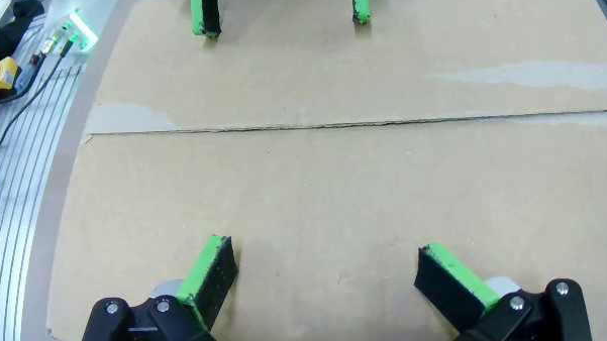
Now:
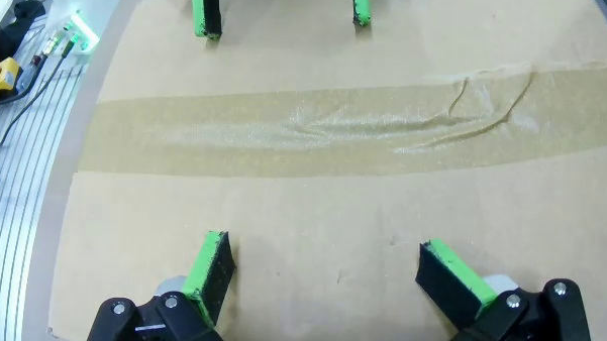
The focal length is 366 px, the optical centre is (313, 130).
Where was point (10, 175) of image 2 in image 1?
[9, 174]
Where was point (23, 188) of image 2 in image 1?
[22, 187]
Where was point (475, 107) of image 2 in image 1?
[476, 106]
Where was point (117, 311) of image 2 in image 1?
[110, 310]
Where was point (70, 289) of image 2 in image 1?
[67, 289]
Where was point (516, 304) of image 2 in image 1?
[520, 306]
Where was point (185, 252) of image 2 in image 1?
[183, 253]
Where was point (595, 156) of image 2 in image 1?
[596, 156]
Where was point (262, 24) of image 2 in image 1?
[260, 23]
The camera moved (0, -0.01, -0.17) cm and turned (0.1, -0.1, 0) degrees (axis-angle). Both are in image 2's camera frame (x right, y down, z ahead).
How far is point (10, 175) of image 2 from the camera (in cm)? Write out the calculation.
In image 1: (9, 174)
Lens distortion: too large to triangulate
Depth by eye: about 50.8 cm
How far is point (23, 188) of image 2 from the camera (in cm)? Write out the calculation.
In image 1: (22, 187)
Lens distortion: too large to triangulate
Depth by eye: about 48.8 cm
